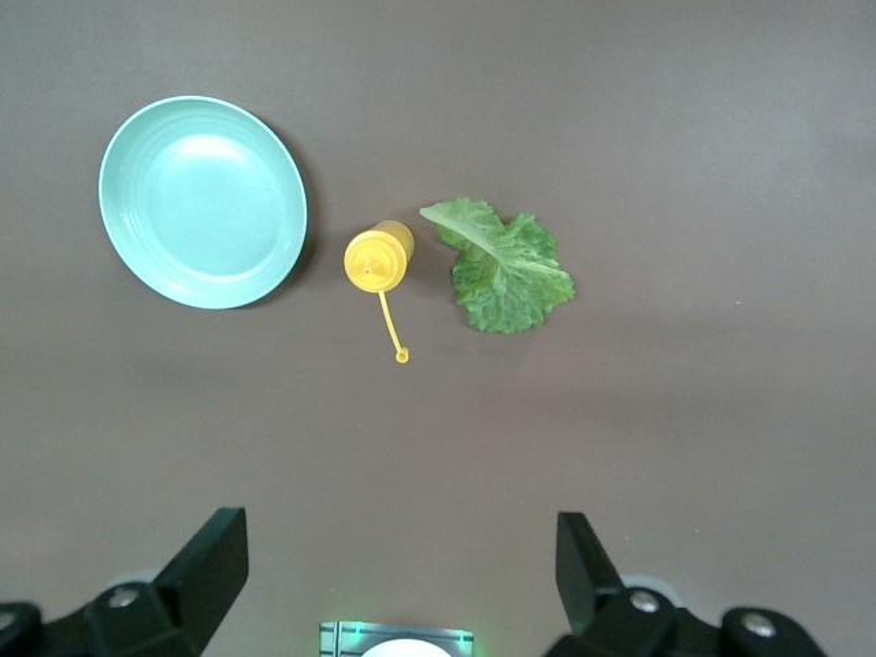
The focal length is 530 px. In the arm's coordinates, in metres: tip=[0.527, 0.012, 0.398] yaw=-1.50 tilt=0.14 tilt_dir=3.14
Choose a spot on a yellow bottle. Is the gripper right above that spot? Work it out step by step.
Yellow bottle: at (378, 253)
Going straight down, the gripper lands at: (430, 292)
Gap right in the picture ≈ -0.034 m
Gap up in the picture ≈ 0.057 m
Picture right, in the arm's axes = (cos(yaw), sin(yaw)) = (cos(-1.50), sin(-1.50)) = (0.071, -0.997)
Picture up, in the arm's axes = (-sin(yaw), cos(yaw)) = (0.997, 0.071)
Move = gap right × picture right + gap up × picture up = -0.034 × (0.071, -0.997) + 0.057 × (0.997, 0.071) = (0.054, 0.038) m
New position = tip + move = (0.527, 0.012) + (0.054, 0.038) = (0.581, 0.050) m
Length of the move = √(0.054² + 0.038²) = 0.066 m
Lined up (within 0.02 m)? 0.066 ≥ 0.02, so no
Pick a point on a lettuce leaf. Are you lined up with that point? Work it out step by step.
Lettuce leaf: at (509, 279)
Going straight down, the gripper lands at: (430, 292)
Gap right in the picture ≈ 0.080 m
Gap up in the picture ≈ 0.014 m
Picture right, in the arm's axes = (cos(yaw), sin(yaw)) = (cos(-1.50), sin(-1.50)) = (0.071, -0.997)
Picture up, in the arm's axes = (-sin(yaw), cos(yaw)) = (0.997, 0.071)
Move = gap right × picture right + gap up × picture up = 0.080 × (0.071, -0.997) + 0.014 × (0.997, 0.071) = (0.020, -0.079) m
New position = tip + move = (0.527, 0.012) + (0.020, -0.079) = (0.547, -0.067) m
Length of the move = √(0.020² + (-0.079)²) = 0.081 m
Lined up (within 0.02 m)? 0.081 ≥ 0.02, so no
